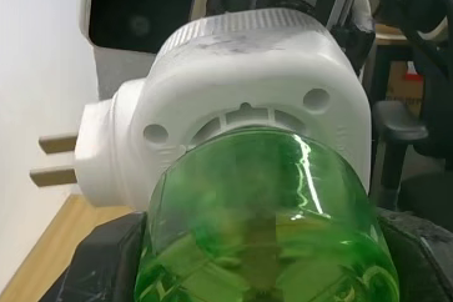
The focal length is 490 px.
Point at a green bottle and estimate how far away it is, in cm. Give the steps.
Pixel: (267, 287)
Edge pixels: (144, 240), (397, 282)
Span in the image = √((397 − 144)² + (282 − 240)²) = 256 px
Physical span ≈ 4.0 cm
Depth = focal length × physical span ÷ span in the image = 490 × 4.0 ÷ 256 = 7.7 cm
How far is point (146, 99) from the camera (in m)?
0.108
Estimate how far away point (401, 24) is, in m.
0.299
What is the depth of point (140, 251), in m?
0.083
